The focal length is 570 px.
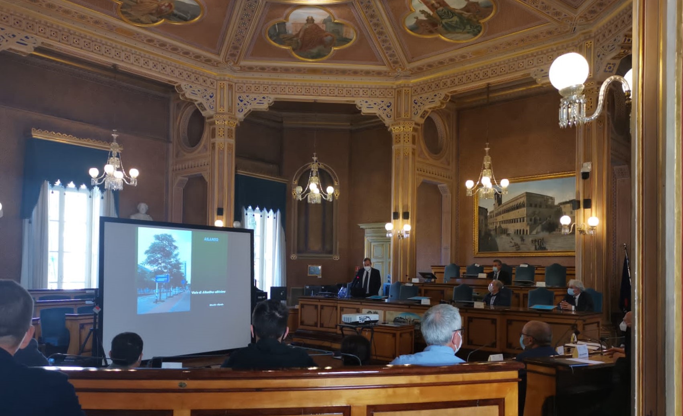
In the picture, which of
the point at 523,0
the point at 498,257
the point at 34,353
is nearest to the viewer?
the point at 34,353

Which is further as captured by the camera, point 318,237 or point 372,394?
point 318,237

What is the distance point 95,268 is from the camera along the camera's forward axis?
13.1 meters

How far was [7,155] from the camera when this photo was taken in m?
11.9

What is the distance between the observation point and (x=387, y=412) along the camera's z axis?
2.67m

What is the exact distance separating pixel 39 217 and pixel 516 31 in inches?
422

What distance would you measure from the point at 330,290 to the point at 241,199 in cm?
344

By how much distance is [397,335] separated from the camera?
863 centimetres

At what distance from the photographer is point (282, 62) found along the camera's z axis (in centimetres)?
1313

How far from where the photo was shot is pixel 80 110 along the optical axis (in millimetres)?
13282

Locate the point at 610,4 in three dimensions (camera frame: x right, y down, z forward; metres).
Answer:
(4.53, -3.43, 9.53)

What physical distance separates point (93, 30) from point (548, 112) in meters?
10.9

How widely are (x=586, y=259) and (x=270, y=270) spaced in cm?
913

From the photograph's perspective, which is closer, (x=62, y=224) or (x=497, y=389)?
(x=497, y=389)

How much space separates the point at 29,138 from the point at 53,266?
2845mm

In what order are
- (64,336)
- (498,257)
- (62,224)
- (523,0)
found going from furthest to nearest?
1. (498,257)
2. (62,224)
3. (523,0)
4. (64,336)

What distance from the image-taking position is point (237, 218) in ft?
50.4

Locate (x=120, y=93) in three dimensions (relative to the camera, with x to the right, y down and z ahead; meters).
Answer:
(-5.49, -2.86, 14.11)

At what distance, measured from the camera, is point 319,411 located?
2604 mm

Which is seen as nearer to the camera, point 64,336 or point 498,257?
point 64,336

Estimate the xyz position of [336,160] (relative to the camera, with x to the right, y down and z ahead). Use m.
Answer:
(-0.17, -1.45, 17.29)

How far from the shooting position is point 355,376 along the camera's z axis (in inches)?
104

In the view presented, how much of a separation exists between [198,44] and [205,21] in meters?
0.72
